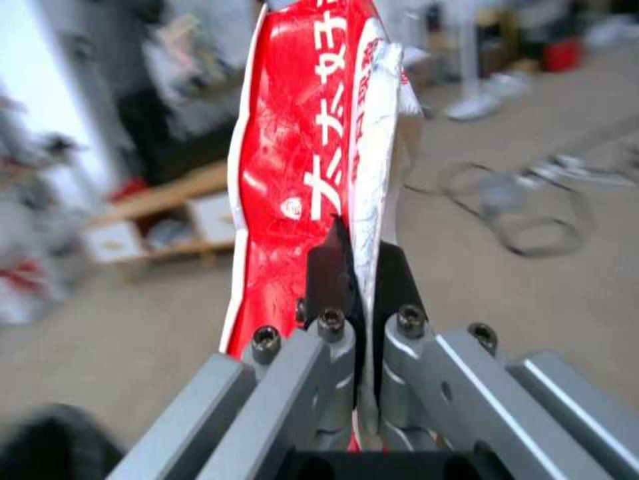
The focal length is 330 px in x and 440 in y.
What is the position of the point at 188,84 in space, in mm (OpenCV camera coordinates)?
(-1175, -1013, 2836)

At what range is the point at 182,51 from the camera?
2785 mm

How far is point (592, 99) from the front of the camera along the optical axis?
172.6cm

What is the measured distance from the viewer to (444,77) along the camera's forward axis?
10.529 feet

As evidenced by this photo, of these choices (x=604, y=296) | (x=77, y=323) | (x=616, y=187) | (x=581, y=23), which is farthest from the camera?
(x=581, y=23)

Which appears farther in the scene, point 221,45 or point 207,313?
point 221,45

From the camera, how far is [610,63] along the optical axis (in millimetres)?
2008

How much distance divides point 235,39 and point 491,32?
6.675 ft

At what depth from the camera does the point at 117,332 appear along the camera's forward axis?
5.494 feet

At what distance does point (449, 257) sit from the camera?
116.5cm

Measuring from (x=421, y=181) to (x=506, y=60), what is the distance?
1.50 metres

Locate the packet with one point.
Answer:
(313,161)

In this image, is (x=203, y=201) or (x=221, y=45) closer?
(x=203, y=201)

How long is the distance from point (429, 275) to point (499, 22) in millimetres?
2294

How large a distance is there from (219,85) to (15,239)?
1.67 m

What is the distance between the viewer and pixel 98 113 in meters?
3.46

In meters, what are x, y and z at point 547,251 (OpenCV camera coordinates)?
(0.704, 0.030, 1.015)

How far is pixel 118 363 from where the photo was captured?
144.1cm
